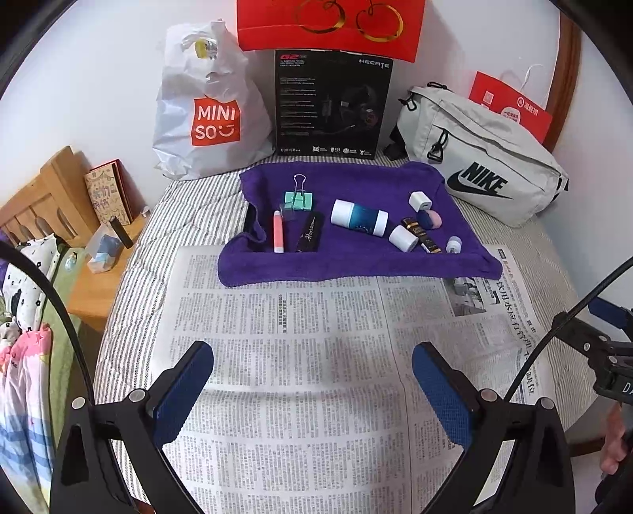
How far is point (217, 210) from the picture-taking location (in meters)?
0.369

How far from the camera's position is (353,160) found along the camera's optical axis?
473 mm

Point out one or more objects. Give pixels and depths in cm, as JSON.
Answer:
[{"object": "newspaper", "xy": [301, 356], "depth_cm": 24.1}, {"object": "grey waist bag", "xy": [487, 166], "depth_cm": 33.7}, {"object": "small lilac cap", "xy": [453, 244], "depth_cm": 31.1}, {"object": "blue-and-white cylinder", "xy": [359, 218], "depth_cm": 31.6}, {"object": "black case", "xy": [309, 236], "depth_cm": 31.6}, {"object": "dark gold-lettered tube", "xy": [420, 234], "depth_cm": 33.1}]

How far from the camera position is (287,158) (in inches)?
18.36

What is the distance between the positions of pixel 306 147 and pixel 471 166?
0.331m

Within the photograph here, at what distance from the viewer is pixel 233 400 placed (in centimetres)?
20.7

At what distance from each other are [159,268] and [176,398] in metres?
0.294

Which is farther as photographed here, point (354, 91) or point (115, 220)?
point (115, 220)

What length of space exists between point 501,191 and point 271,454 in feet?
1.789

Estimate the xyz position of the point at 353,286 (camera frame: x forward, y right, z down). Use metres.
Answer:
(0.295, 0.050, 0.014)

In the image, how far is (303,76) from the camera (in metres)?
0.324

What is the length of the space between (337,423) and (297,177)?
1.197 feet

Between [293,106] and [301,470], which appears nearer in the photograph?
[301,470]

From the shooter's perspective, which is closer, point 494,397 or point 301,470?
point 494,397

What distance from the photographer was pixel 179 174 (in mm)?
405

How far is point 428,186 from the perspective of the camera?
394 millimetres

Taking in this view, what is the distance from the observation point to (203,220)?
0.356 meters

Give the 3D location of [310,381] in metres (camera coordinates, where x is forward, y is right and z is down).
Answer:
(0.224, -0.003, 0.105)
